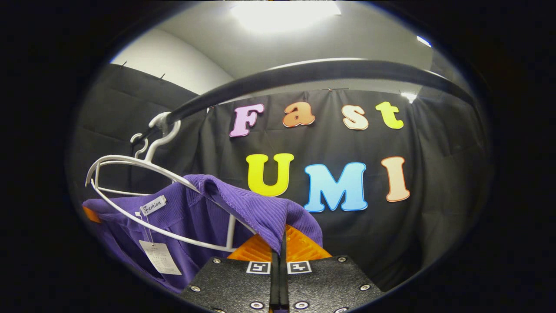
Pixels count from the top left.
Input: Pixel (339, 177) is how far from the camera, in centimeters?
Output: 72.6 cm
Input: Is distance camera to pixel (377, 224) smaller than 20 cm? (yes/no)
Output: No
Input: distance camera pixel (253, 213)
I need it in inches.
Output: 4.3 in
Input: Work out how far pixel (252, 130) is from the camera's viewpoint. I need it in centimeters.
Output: 104.7 cm
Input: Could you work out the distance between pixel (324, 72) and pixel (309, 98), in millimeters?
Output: 1063 mm
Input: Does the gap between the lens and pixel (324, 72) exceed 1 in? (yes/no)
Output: Yes
